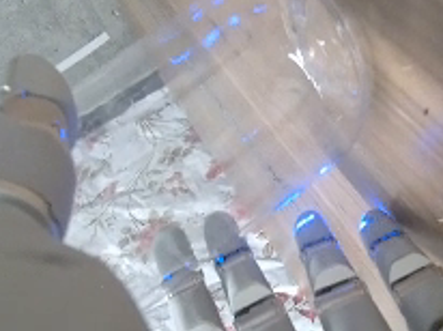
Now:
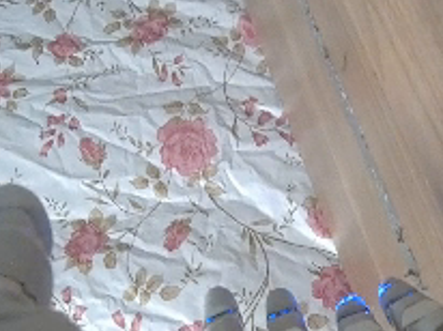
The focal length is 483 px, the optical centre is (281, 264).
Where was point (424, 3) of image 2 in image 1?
out of view
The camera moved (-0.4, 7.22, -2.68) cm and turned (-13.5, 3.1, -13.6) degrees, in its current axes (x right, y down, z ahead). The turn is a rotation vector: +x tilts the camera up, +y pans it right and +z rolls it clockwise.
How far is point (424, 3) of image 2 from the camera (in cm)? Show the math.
In image 1: out of view, so can't triangulate
Estimated depth ≈ 19.6 cm
